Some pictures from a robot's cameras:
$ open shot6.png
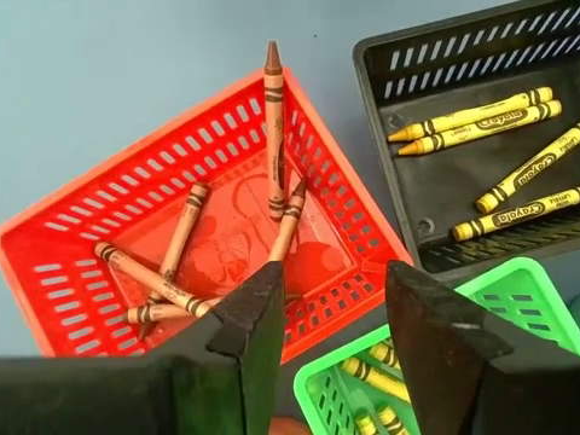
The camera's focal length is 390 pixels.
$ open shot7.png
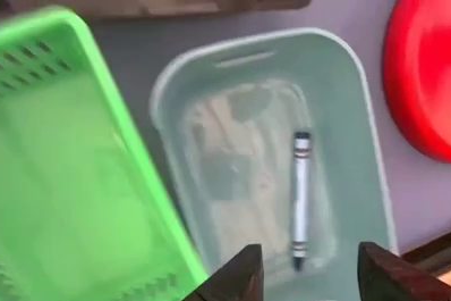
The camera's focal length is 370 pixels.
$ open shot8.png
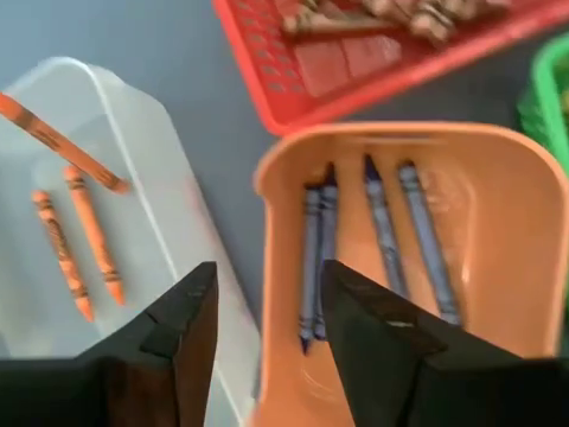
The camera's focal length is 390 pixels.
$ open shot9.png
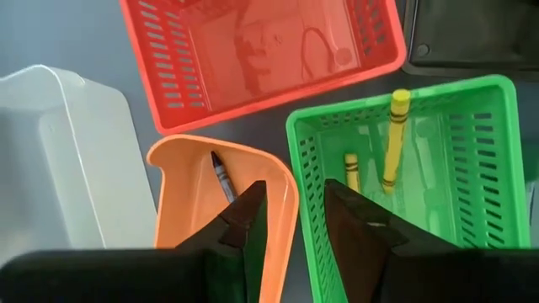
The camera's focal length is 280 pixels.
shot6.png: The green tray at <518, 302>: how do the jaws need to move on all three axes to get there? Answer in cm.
8.9 centimetres to the right, then 4.3 centimetres down, then 5.5 centimetres forward.
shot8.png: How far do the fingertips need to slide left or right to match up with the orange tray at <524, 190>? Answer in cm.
9.2 centimetres to the right.
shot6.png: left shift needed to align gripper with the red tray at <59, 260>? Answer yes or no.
Yes.
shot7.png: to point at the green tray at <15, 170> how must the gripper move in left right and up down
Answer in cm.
15.0 centimetres to the left, then 0.2 centimetres up.
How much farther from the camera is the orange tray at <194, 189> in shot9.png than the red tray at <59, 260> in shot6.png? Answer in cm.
3.7 centimetres.
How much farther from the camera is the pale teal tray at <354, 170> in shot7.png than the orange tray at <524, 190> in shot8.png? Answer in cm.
7.9 centimetres.
